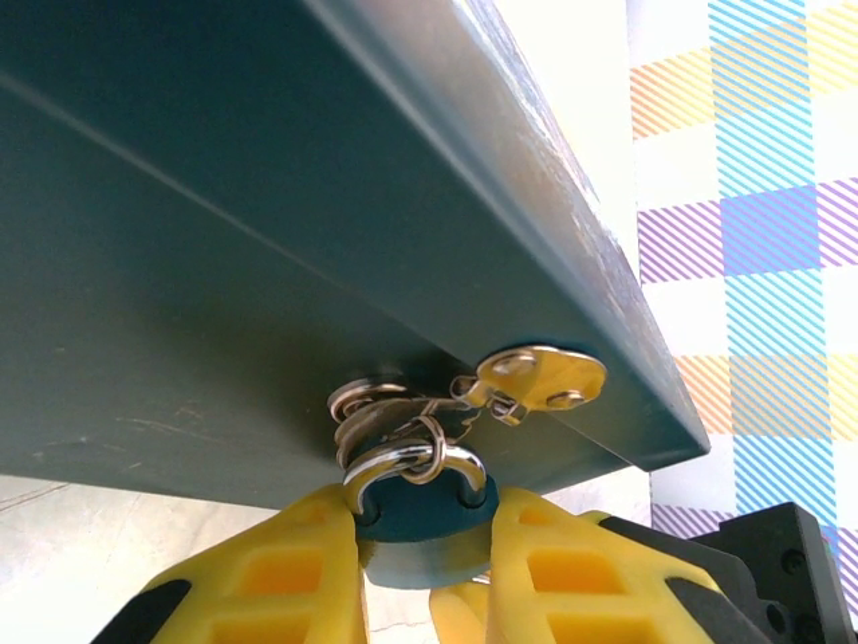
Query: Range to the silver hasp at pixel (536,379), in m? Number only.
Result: 0.063
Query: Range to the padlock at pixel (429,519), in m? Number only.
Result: 0.081
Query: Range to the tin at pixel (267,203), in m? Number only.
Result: 0.038
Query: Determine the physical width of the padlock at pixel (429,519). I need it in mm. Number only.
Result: 23
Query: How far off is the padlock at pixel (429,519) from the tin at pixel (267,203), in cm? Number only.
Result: 6.0
